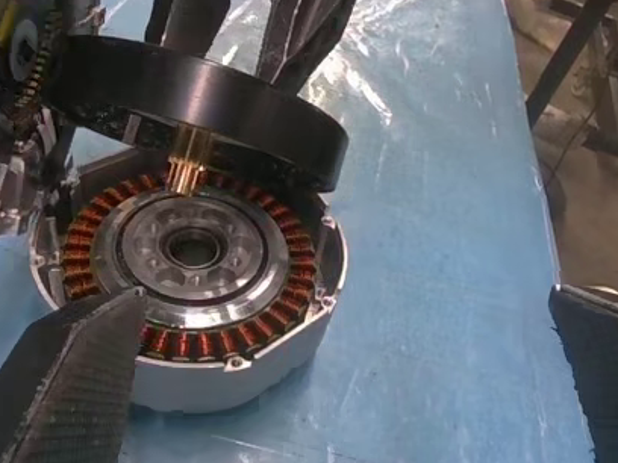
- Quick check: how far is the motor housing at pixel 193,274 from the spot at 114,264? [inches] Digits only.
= 0.9
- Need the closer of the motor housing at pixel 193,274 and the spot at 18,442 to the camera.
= spot at 18,442
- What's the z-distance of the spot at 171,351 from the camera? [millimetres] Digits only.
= 154
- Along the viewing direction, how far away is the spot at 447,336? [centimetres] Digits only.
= 21.2
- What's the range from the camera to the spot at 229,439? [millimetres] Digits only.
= 168
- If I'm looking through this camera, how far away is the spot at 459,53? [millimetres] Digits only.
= 362
